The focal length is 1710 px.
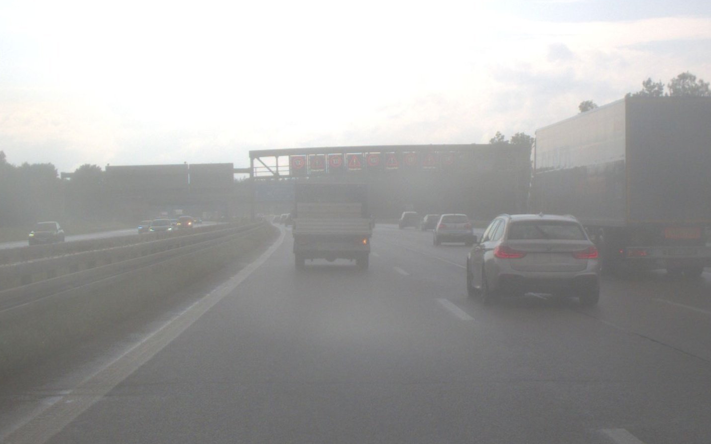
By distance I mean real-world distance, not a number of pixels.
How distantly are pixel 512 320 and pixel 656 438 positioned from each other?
48.0 ft

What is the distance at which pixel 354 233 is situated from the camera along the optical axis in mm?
45823

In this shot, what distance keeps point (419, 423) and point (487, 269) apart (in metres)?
14.0

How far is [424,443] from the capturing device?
34.2 ft

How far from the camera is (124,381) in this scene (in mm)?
14253

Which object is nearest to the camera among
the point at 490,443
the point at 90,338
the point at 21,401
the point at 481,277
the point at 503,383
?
the point at 490,443

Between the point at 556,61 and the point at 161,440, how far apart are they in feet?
87.2

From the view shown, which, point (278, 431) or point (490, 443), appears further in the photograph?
point (278, 431)

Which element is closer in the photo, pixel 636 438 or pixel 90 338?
pixel 636 438

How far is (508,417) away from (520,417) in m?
0.09

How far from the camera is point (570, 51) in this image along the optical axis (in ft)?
118

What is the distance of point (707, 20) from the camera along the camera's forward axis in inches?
1407

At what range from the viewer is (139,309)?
23.9 meters

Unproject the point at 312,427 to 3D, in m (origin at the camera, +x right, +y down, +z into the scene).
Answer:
(-0.28, 1.34, 11.24)

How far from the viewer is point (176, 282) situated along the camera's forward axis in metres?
30.2

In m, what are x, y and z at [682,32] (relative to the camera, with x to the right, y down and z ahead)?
(6.88, -3.97, 35.92)

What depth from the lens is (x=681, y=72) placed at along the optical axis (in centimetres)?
3592

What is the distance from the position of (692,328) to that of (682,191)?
9.47ft

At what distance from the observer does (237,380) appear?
14.5 meters

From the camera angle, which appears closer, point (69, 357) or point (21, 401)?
point (21, 401)

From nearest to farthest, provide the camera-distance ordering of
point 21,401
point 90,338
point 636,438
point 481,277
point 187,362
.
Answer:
point 636,438
point 21,401
point 187,362
point 90,338
point 481,277

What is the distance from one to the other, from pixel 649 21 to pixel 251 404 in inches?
982

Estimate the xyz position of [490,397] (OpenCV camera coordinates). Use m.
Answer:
(1.04, 1.34, 13.09)
